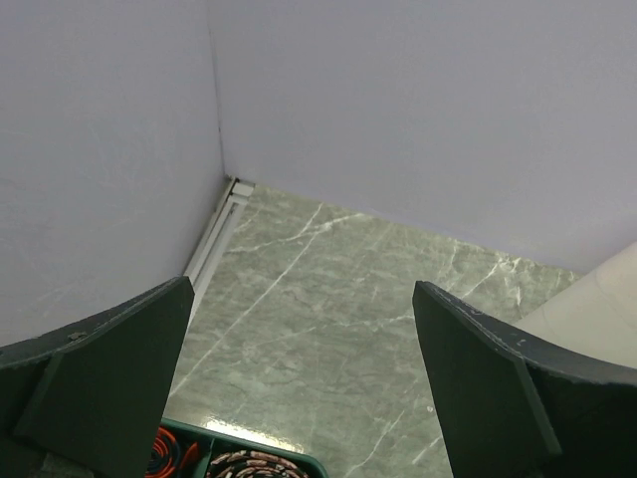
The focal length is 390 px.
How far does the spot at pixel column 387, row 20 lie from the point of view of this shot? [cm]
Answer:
40.9
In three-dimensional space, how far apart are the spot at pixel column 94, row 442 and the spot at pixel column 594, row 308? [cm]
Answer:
37.5
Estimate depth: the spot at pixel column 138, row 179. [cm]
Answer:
39.9
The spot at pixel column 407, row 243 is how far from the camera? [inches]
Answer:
24.3
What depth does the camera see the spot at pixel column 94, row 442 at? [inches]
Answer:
3.4
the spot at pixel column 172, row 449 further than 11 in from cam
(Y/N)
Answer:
Y
